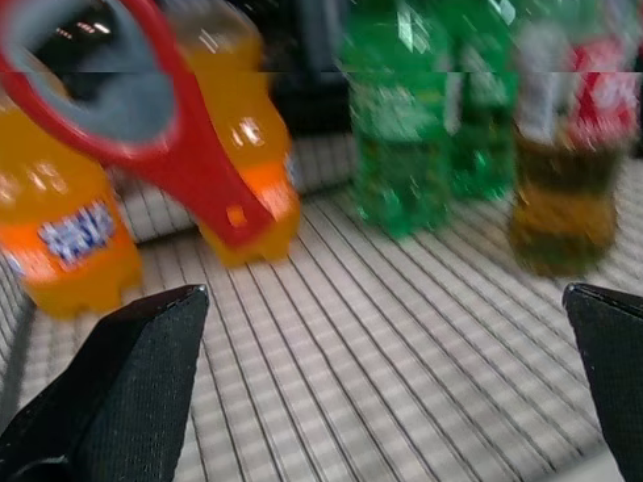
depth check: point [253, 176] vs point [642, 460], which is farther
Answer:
point [253, 176]
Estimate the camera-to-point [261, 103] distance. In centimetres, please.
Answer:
27.4cm
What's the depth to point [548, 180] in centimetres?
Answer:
24.8cm
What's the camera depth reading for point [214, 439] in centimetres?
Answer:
20.5cm
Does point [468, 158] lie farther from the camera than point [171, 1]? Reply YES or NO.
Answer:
YES
